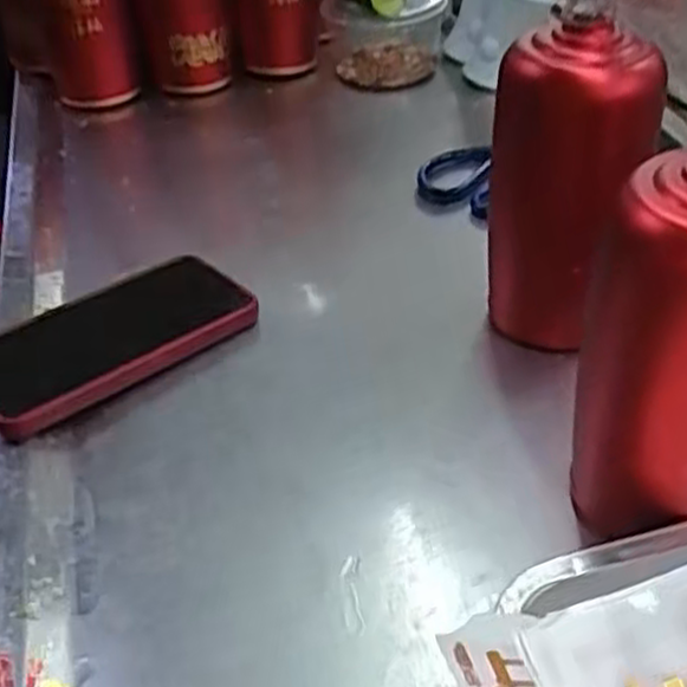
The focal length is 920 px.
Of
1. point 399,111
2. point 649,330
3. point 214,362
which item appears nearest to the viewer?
point 649,330

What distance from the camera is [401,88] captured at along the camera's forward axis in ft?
2.92

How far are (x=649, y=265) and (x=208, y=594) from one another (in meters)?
0.23

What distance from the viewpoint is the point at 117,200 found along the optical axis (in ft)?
2.41

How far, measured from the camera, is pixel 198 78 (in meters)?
0.90

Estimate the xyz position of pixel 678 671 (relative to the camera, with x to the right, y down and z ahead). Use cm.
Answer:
(13.1, 12.8, 35.5)

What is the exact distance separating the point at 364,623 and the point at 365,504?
0.232ft

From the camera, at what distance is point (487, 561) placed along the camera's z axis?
417mm

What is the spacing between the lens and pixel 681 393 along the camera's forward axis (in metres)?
0.36

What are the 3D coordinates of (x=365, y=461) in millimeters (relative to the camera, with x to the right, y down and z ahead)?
(12, 61, 477)

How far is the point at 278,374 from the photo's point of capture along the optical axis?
0.55 metres

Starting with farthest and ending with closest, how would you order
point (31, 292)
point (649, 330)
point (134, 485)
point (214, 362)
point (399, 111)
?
point (399, 111) → point (31, 292) → point (214, 362) → point (134, 485) → point (649, 330)

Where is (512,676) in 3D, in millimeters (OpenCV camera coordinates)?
(62, 123, 336)

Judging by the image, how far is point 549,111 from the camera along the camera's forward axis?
47.5 cm

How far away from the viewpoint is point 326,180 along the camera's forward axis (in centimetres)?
86.4

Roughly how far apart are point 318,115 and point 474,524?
0.53 m

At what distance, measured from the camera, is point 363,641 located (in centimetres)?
38.3

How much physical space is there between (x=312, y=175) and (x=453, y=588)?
21.01 inches

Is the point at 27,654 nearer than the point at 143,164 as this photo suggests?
Yes

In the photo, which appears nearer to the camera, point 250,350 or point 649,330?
point 649,330

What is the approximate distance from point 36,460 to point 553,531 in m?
0.26

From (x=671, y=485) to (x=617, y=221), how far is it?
11.1cm
